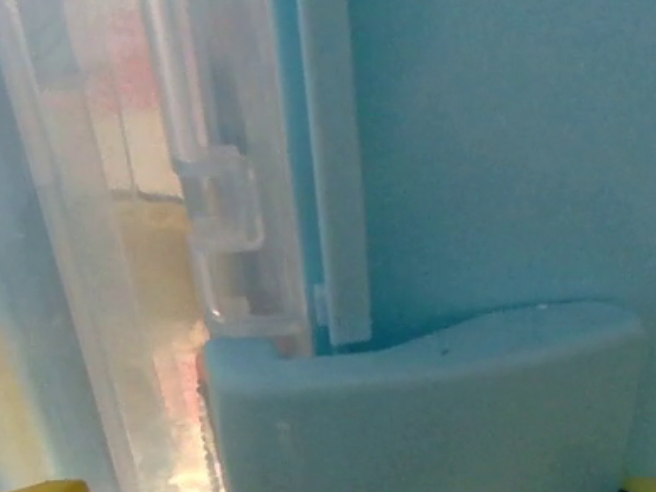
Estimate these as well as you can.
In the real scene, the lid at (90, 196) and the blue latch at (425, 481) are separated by 2.2 inches, point to point.
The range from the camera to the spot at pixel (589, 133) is 2.8 inches.
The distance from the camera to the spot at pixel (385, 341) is 3.0 inches.
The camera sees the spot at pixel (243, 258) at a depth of 3.0 inches.
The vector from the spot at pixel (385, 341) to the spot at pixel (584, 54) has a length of 1.5 inches.
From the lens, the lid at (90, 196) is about 3.4 inches away.
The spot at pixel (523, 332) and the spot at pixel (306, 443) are 1.1 inches apart.
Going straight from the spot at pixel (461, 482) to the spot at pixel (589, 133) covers 1.7 inches.
